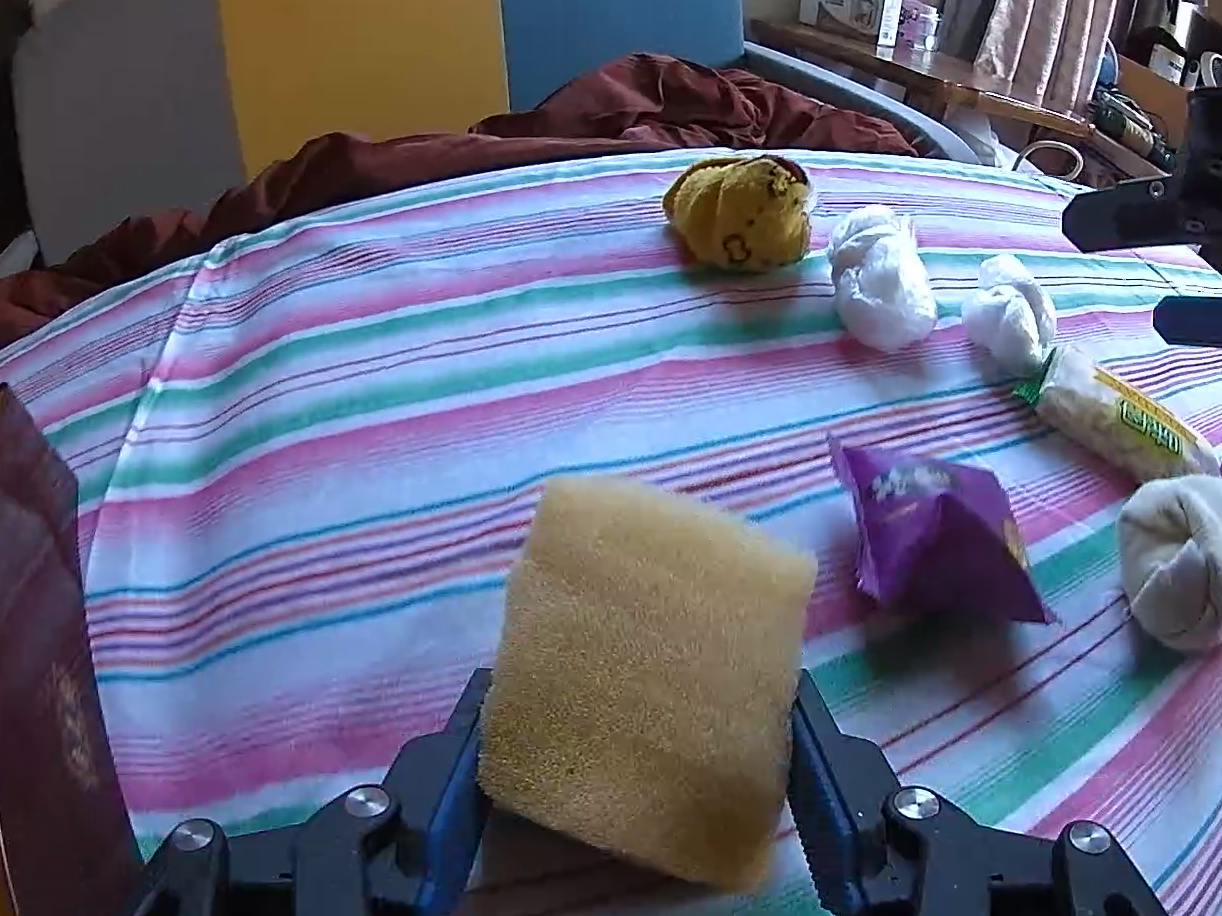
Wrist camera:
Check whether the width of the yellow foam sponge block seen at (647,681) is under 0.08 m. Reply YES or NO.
YES
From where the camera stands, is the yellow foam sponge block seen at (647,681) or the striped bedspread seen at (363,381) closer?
The yellow foam sponge block, it seems.
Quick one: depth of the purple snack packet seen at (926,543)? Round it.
Looks like 13 cm.
